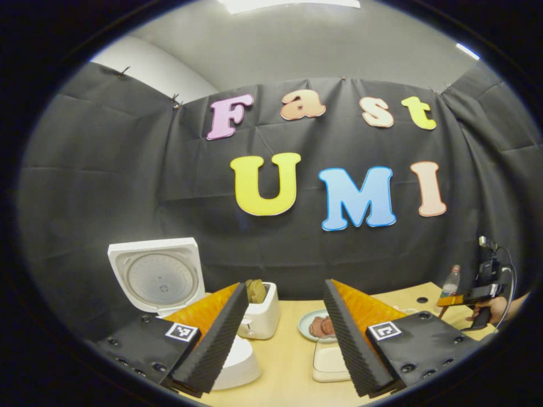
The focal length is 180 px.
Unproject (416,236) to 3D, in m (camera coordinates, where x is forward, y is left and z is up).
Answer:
(0.635, -0.680, -0.178)

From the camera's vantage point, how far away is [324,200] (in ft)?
2.633

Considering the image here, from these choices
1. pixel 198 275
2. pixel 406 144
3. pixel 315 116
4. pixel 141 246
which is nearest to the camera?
pixel 141 246

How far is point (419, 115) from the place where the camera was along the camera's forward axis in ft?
2.004

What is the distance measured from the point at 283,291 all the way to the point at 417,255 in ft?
2.341

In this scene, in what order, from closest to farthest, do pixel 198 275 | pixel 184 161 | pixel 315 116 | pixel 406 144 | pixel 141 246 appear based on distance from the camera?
pixel 141 246
pixel 198 275
pixel 406 144
pixel 315 116
pixel 184 161

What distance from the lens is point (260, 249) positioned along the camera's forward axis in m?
0.862

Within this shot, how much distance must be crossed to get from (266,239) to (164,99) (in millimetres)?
1325

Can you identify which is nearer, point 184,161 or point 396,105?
point 396,105

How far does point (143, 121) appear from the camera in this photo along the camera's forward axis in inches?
32.04

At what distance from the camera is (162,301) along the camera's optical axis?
39.4 cm

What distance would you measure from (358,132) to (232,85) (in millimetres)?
2397

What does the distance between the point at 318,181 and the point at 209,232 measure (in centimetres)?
63.3

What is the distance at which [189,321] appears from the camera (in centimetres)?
8.2

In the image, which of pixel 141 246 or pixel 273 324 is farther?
pixel 273 324

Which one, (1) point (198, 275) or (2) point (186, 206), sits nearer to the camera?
(1) point (198, 275)

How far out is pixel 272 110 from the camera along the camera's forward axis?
89.6 cm

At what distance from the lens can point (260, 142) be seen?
90.8cm

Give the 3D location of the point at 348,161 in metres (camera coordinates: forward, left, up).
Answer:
(0.785, -0.363, 0.228)

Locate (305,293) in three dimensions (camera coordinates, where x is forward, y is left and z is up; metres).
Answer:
(0.801, -0.166, -0.517)

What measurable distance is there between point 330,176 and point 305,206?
197 mm

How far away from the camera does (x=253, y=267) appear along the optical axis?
86.6 centimetres

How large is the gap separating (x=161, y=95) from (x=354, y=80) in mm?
1307
